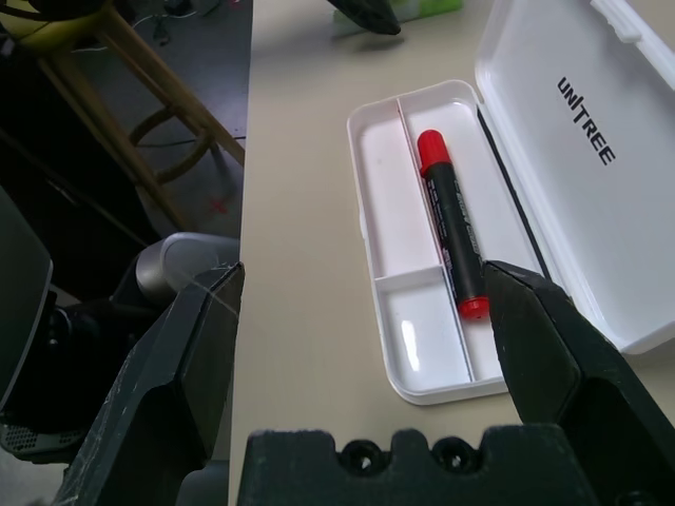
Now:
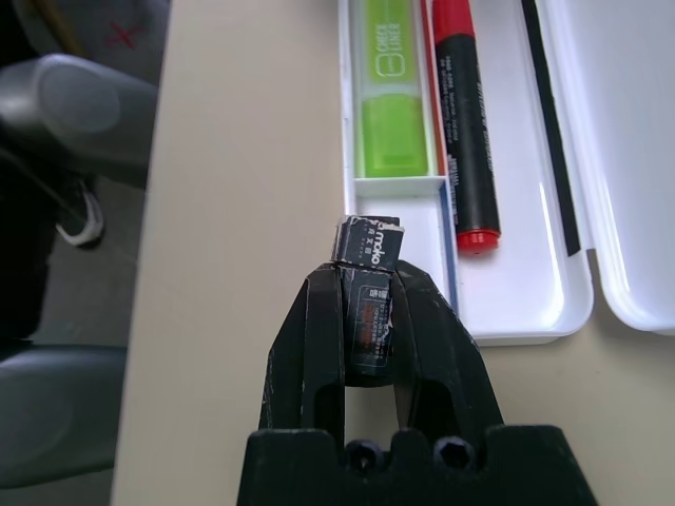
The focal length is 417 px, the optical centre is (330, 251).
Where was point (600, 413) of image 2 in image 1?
hidden
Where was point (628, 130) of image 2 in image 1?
[569, 202]
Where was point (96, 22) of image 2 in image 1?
[198, 201]
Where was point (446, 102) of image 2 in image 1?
[435, 211]
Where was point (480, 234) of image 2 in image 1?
[475, 301]
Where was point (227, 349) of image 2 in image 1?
[300, 421]
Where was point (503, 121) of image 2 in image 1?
[485, 215]
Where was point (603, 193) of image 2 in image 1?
[568, 252]
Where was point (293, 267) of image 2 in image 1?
[342, 351]
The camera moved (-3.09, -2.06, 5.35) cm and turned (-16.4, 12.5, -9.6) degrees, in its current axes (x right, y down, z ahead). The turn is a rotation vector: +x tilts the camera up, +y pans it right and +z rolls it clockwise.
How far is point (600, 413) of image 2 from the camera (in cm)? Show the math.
Same point in image 1: hidden, so can't triangulate
Depth by eye ≈ 14.8 cm
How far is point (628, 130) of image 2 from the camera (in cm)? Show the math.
Same point in image 1: (569, 202)
Lens distortion: small
With the camera's turn undone = (569, 202) rotated by (16.4, -12.5, 9.6) degrees = (485, 118)
Parallax in x = 485 - 628 = -143 px
Pixels from centre = 485 - 330 = 155 px
Depth = (focal length * move right - pixels from centre * move ahead) / parallax = (417 * (-3.09) - 155 * 5.35) / (-143) = (-1288.53 - 829.25) / (-143) = -2117.78 / (-143) = 14.8 cm
